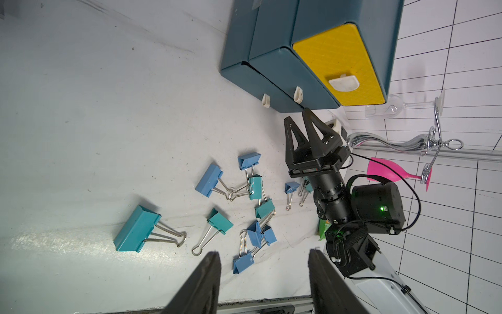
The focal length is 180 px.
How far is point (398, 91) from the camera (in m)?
0.61
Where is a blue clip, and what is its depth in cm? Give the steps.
Location: (248, 160)
Endpoints: (238, 164), (260, 156)
Size in the image = sqrt((260 - 238)^2 + (164 - 156)^2) = 23 px
True size ≈ 5.2 cm
Depth = focal length * true size / size in the image = 180 * 5.2 / 23 = 40.7 cm
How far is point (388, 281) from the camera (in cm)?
28.3
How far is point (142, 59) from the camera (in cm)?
23.1
